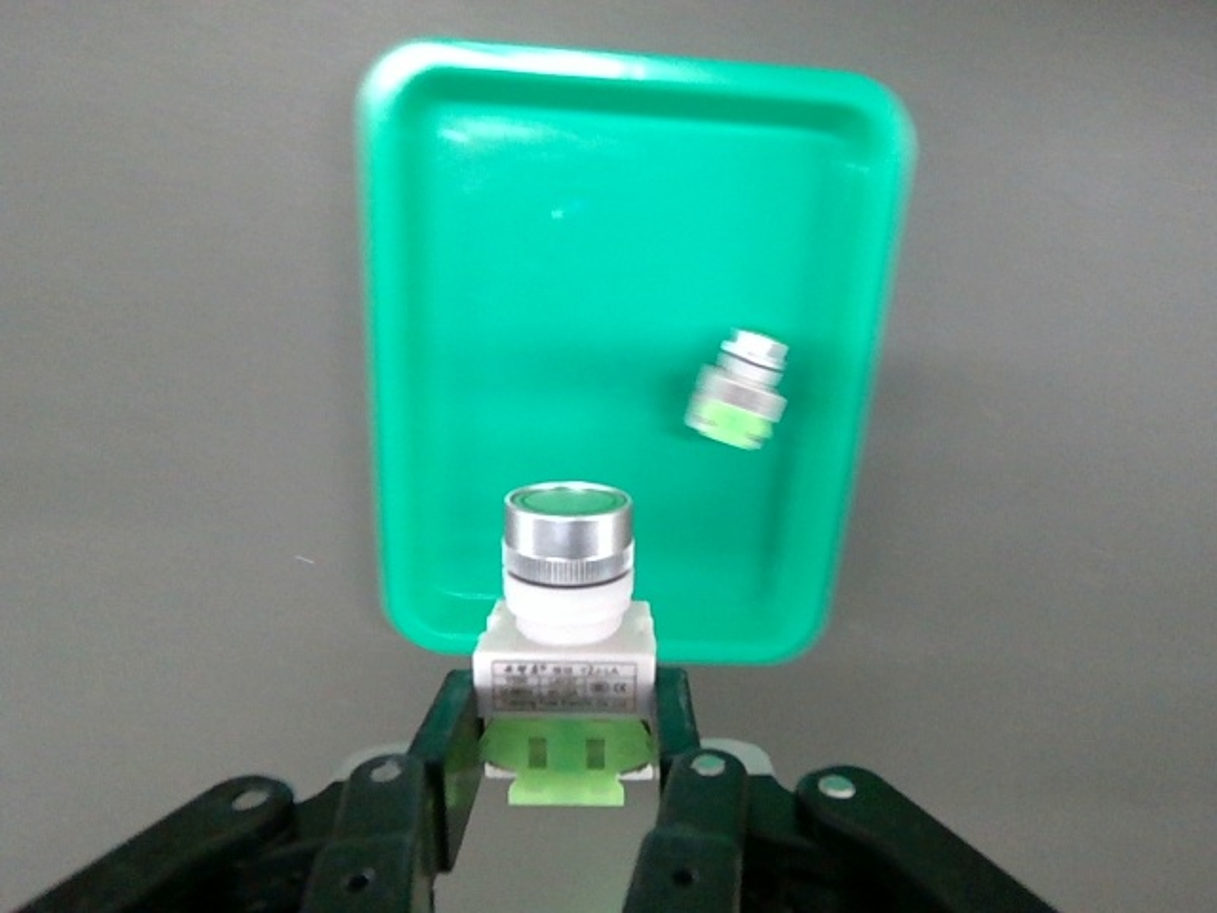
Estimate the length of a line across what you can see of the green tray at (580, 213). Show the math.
Physical size ≈ 26.3 cm
Edges: (372, 344), (873, 363)
Size in the image = sqrt((873 - 372)^2 + (363 - 344)^2) = 501 px
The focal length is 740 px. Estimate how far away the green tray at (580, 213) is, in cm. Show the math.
Depth = focal length * physical size / size in the image = 740 * 26.3 / 501 = 38.8 cm
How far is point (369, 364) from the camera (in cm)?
41.1
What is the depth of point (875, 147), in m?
0.356
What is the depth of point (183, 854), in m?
0.096
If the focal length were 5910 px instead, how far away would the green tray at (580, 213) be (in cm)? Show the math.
Depth = focal length * physical size / size in the image = 5910 * 26.3 / 501 = 310.2 cm
